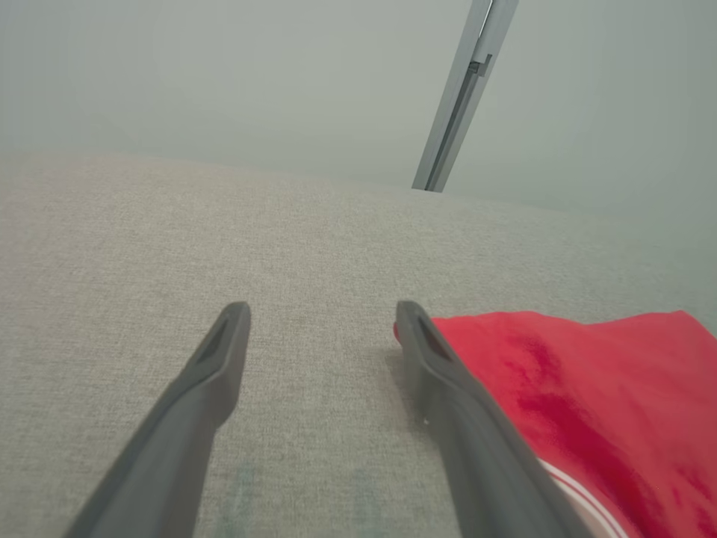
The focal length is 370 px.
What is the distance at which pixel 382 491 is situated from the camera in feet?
0.465

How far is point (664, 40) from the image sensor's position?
2.116 ft

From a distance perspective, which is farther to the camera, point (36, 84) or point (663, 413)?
point (36, 84)

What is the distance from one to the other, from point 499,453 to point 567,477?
0.368 feet

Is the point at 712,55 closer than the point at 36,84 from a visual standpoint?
No

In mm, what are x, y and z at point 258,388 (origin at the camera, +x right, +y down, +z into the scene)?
(-47, 56, 166)

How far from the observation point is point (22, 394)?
138 millimetres

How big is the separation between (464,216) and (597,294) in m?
0.137

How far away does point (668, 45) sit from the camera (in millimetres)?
651

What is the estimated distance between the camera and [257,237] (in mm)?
265

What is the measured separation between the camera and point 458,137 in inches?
27.41

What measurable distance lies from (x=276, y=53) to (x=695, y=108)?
2.548 feet

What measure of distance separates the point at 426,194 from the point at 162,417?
15.43 inches

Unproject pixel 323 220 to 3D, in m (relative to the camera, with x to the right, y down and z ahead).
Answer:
(-0.029, -0.040, 0.308)

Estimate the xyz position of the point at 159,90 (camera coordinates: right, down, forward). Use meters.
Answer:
(-0.315, -0.284, 0.563)

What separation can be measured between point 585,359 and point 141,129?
0.684m

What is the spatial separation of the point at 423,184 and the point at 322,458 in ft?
2.137

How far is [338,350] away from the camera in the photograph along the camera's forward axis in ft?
0.636

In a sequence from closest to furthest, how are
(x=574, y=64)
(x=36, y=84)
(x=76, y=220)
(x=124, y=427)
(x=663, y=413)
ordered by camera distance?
(x=124, y=427), (x=663, y=413), (x=76, y=220), (x=36, y=84), (x=574, y=64)

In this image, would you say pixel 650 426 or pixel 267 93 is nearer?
pixel 650 426

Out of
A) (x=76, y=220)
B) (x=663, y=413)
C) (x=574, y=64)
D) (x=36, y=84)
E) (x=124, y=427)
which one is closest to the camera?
(x=124, y=427)

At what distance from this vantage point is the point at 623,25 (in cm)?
62.6

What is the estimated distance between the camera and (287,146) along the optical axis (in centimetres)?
64.8
